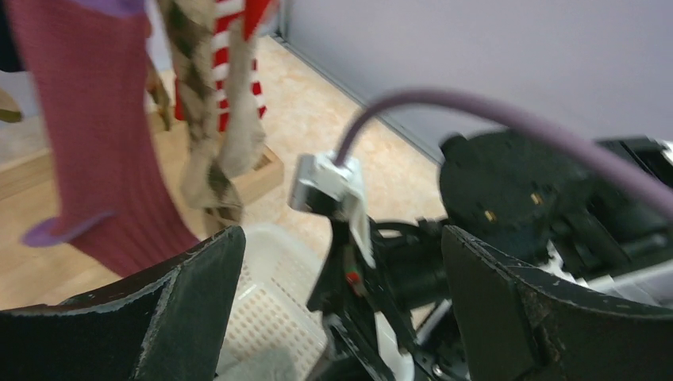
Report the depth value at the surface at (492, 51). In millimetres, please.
roughly 580 millimetres

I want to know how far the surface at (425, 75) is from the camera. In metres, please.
roughly 0.694 metres

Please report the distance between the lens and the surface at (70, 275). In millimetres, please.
roughly 452 millimetres

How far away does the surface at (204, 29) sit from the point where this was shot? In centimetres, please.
roughly 19.5 centimetres

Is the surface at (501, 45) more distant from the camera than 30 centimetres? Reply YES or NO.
YES

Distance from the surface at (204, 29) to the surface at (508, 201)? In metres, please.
roughly 0.188 metres

